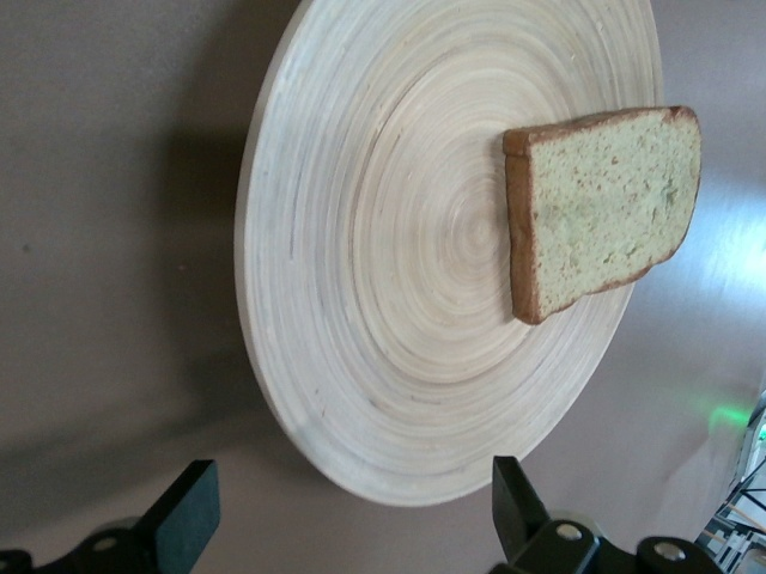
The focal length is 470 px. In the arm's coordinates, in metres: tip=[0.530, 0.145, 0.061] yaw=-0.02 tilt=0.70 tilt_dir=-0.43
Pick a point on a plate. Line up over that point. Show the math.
Plate: pixel (395, 300)
Going straight down, the gripper lands at: (313, 425)
Gap right in the picture: about 0.063 m
Gap up in the picture: about 0.031 m
Picture right, in the arm's axes = (cos(yaw), sin(yaw)) = (cos(-0.02), sin(-0.02)) = (1.000, -0.020)
Picture up, in the arm's axes = (-sin(yaw), cos(yaw)) = (0.020, 1.000)
Move = gap right * picture right + gap up * picture up = 0.063 * (1.000, -0.020) + 0.031 * (0.020, 1.000) = (0.064, 0.030) m
Goal = tip + move = (0.530, 0.145) + (0.064, 0.030) = (0.594, 0.175) m
Length of the move = sqrt(0.064^2 + 0.030^2) = 0.071 m
Lined up before moving (within 0.02 m)? 0.071 >= 0.02, so no
